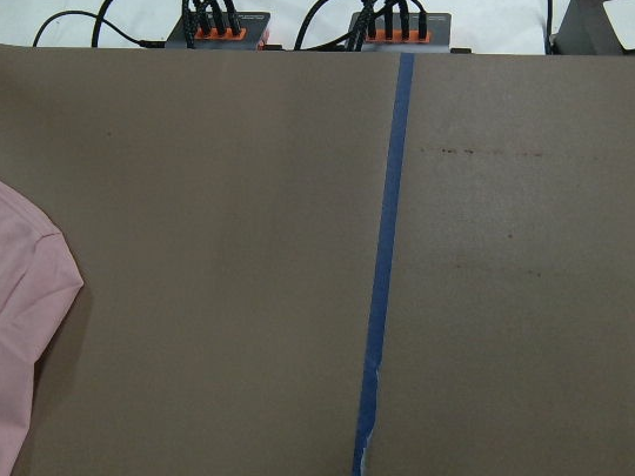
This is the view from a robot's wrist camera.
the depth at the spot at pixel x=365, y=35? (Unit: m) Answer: 0.487
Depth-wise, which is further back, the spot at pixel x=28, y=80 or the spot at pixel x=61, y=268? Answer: spot at pixel x=28, y=80
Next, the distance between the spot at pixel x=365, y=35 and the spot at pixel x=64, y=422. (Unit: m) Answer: 0.387
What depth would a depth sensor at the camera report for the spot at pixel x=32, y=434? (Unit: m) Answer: 0.343
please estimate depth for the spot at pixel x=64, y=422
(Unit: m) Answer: 0.342
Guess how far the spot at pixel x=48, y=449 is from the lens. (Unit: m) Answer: 0.338
